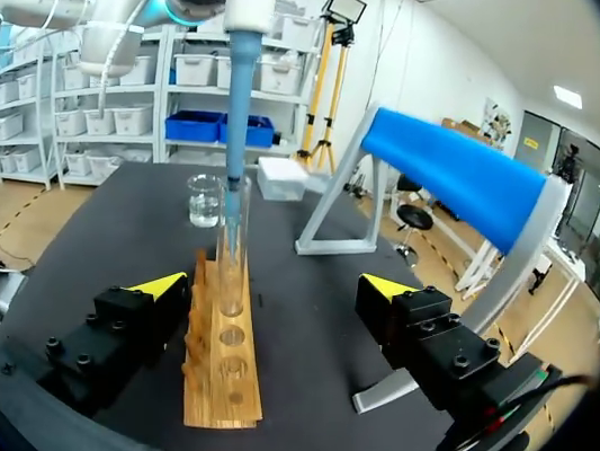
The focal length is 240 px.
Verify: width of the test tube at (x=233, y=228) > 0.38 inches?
Yep

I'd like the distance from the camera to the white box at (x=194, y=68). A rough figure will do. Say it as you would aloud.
Fifty-eight inches

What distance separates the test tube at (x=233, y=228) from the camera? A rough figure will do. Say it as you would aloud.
Six inches

